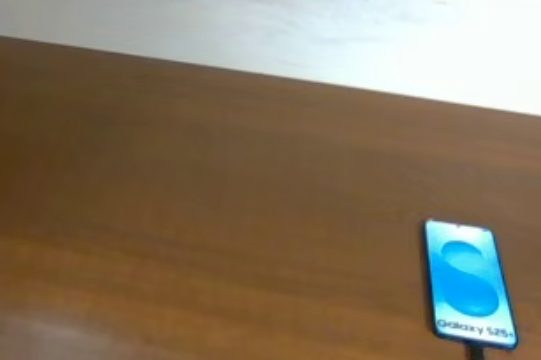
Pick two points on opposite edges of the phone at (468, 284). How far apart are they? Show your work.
Actual size ≈ 7.6 cm
Edges: (431, 288), (503, 281)
Size in the image = √((503 - 431)² + (288 - 281)²) = 72 px
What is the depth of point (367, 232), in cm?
63.5
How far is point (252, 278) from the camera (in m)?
0.579
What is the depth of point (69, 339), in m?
0.514
